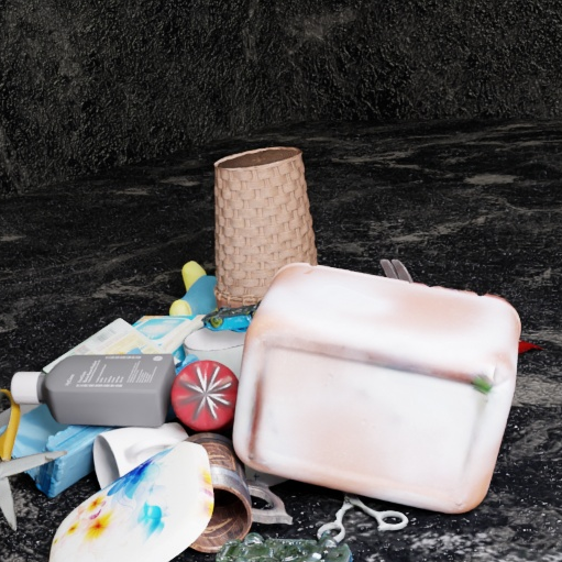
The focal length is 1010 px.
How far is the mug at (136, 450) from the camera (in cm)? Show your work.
Edge pixels: (96, 478), (182, 427)
Real size ≈ 10.6 cm
Apparent size = √((182 - 96)² + (478 - 427)²) = 100 px
Distance = focal length × real size / apparent size = 1010 × 10.6 / 100 = 107.1 cm
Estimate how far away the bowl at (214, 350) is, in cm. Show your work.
Edge pixels: (184, 345), (242, 353)
Real size ≈ 8.0 cm
Apparent size = √((242 - 184)² + (353 - 345)²) = 59 px
Distance = focal length × real size / apparent size = 1010 × 8.0 / 59 = 136.9 cm
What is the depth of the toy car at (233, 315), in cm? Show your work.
Edge pixels: (202, 320), (253, 314)
Real size ≈ 6.8 cm
Apparent size = √((253 - 202)² + (320 - 314)²) = 51 px
Distance = focal length × real size / apparent size = 1010 × 6.8 / 51 = 134.7 cm
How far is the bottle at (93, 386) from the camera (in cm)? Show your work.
Edge pixels: (10, 390), (170, 390)
Real size ≈ 17.4 cm
Apparent size = 170 - 10 = 160 px
Distance = focal length × real size / apparent size = 1010 × 17.4 / 160 = 109.8 cm
